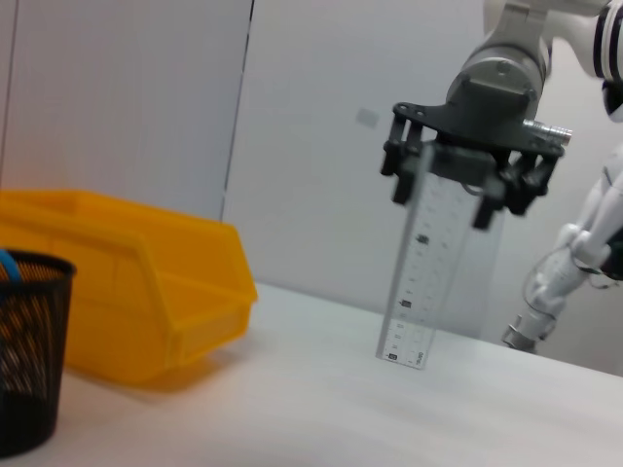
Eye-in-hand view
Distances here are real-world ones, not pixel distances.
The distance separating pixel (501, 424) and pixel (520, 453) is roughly 49mm.
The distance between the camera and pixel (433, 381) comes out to 592mm.
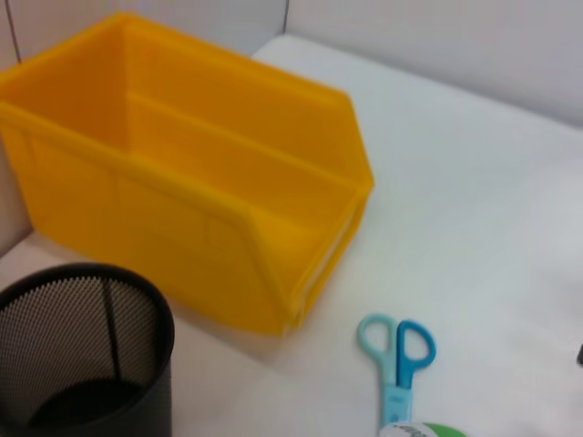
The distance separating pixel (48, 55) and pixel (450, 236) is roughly 329mm.
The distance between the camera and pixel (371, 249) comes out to 440mm.
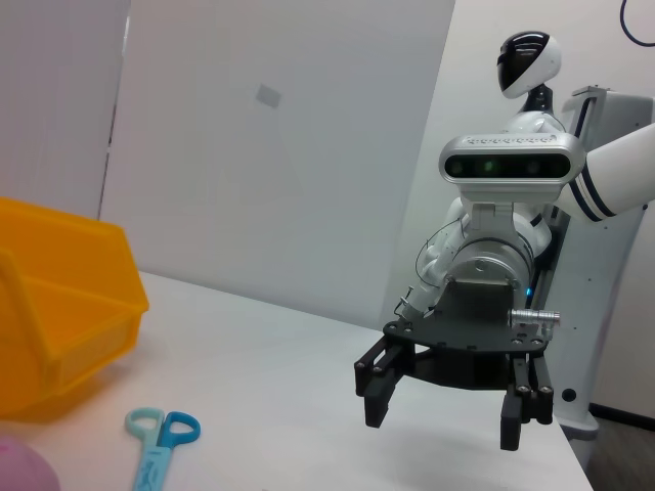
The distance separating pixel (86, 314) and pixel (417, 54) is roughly 499mm.
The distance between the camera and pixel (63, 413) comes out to 445mm.
